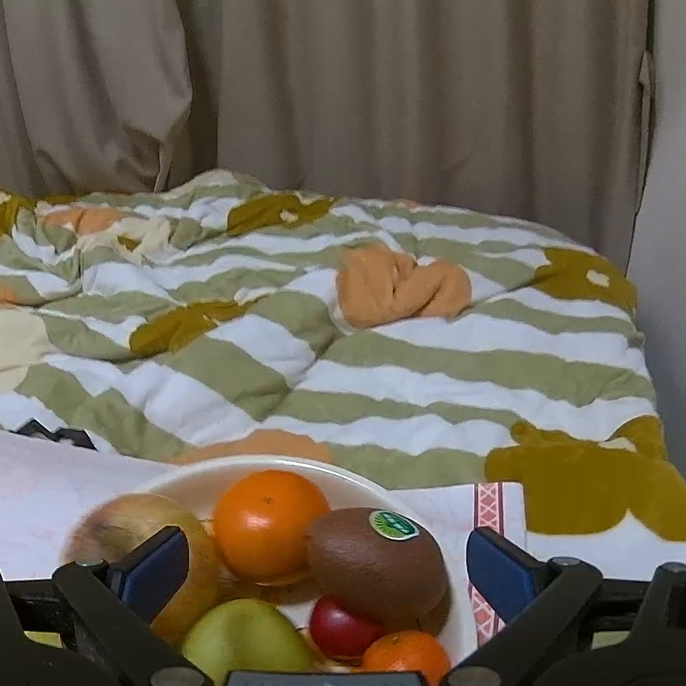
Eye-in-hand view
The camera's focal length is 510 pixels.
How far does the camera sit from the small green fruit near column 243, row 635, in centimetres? 17.5 cm.
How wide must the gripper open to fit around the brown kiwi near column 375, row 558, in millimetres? 54 mm.
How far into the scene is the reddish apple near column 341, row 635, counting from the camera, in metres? 0.204 m.
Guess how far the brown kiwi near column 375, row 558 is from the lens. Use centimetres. 19.2 cm.
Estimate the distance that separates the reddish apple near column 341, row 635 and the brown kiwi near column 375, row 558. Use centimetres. 4.3 cm.
